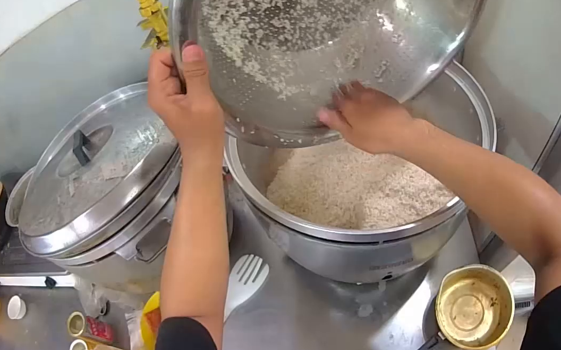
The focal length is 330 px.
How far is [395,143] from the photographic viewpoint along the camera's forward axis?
0.385 metres

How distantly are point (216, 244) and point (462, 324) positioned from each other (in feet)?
2.057

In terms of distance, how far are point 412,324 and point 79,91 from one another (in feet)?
3.551

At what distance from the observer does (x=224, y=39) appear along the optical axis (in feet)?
1.447

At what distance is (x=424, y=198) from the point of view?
0.572 m

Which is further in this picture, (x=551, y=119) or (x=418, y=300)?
(x=418, y=300)

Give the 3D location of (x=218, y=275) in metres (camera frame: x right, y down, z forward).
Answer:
(-0.076, 0.124, 0.386)

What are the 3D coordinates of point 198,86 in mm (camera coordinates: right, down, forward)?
(-74, -83, 287)

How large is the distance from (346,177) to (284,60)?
23.3 cm

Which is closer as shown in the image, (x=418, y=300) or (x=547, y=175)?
(x=547, y=175)

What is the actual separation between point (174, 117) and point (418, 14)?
45.5 centimetres

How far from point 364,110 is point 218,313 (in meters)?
0.333

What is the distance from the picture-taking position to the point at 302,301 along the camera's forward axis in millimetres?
774

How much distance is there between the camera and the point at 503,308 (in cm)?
58.3

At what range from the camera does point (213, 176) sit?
0.346 meters

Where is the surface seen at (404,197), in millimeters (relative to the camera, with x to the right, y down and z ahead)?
(230, 39, 576)

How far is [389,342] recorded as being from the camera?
644 mm

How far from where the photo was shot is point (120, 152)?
51.3 centimetres

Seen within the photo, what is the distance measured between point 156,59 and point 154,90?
1.25 inches

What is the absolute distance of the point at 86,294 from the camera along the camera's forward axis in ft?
2.619
